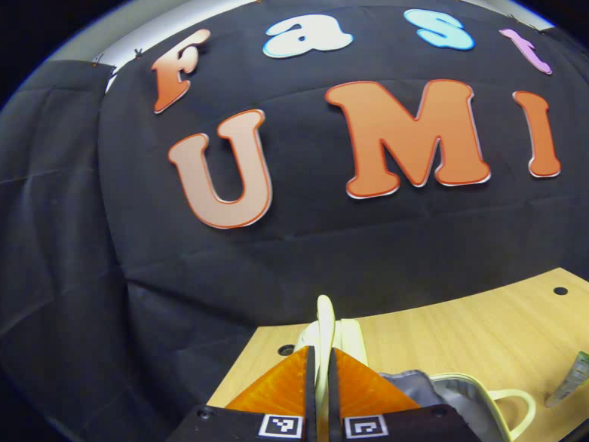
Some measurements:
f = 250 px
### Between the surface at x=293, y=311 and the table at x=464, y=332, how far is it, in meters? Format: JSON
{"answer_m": 0.515}

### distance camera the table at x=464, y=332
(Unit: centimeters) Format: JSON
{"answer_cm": 42.7}

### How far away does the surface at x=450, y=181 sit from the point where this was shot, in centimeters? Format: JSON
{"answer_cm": 52.4}

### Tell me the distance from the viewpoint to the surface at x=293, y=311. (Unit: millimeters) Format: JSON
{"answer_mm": 714}

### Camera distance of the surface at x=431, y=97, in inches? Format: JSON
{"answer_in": 18.9}

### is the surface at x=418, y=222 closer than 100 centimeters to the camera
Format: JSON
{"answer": true}

